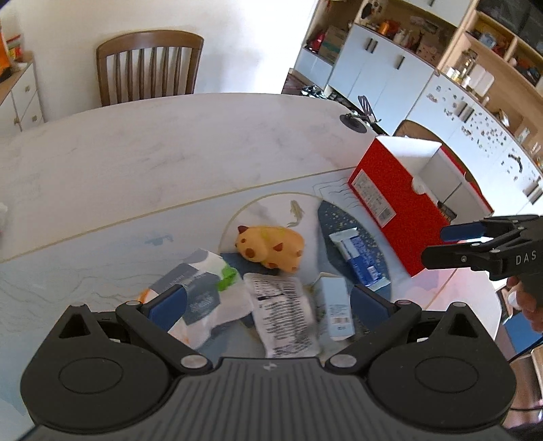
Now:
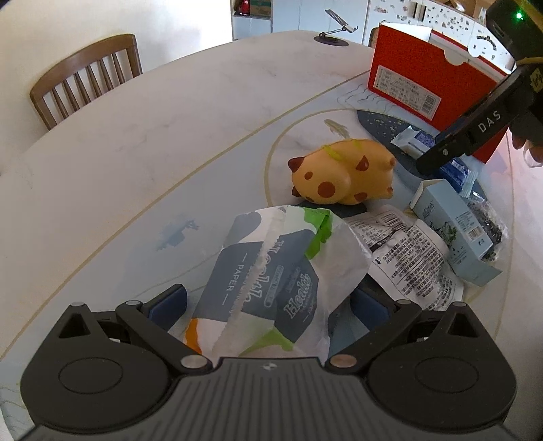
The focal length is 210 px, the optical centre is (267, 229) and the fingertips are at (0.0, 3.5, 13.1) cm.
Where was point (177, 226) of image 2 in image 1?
[161, 234]
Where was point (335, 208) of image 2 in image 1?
[255, 266]
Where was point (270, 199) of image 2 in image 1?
[222, 242]
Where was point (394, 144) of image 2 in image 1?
[331, 237]
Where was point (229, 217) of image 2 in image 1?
[193, 246]
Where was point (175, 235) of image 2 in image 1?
[157, 239]
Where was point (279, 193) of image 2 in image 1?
[230, 239]
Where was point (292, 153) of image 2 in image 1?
[251, 219]
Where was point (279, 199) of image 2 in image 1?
[227, 244]
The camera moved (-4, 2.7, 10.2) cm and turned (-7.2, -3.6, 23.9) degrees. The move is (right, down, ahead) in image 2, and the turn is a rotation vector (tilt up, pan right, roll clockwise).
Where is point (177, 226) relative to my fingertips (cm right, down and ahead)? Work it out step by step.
Same point in image 1: (161, 234)
Lens distortion: too large to triangulate
Depth ≈ 15.0 cm
Right of the camera ≈ -6.9 cm
Down from the camera ≈ -0.3 cm
From the fingertips = (right, down, depth) - fingertips = (-6.9, -0.3, 15.0) - (0.0, 3.5, 13.1) = (-6.9, -3.8, 1.9) cm
Would the fingertips close on that exact spot? no
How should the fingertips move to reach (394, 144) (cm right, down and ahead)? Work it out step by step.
Same point in image 1: (331, 237)
Lens distortion: too large to triangulate
Depth ≈ 19.4 cm
Right of the camera ≈ 14.6 cm
Down from the camera ≈ -9.9 cm
From the fingertips = (right, down, depth) - fingertips = (14.6, -9.9, 19.4) - (0.0, 3.5, 13.1) = (14.6, -13.4, 6.3) cm
Would the fingertips close on that exact spot? no
